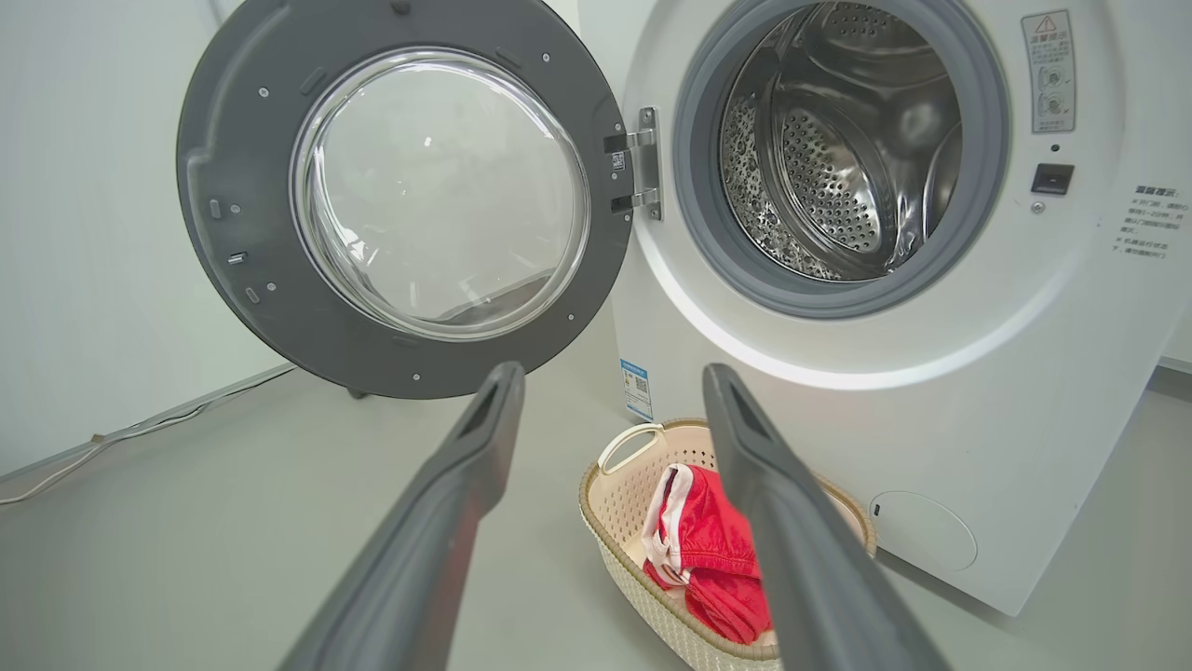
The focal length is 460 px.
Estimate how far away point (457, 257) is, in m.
0.464
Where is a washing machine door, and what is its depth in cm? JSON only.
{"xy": [246, 141], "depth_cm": 36.9}
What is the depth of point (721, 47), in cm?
44.3
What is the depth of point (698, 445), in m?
0.608
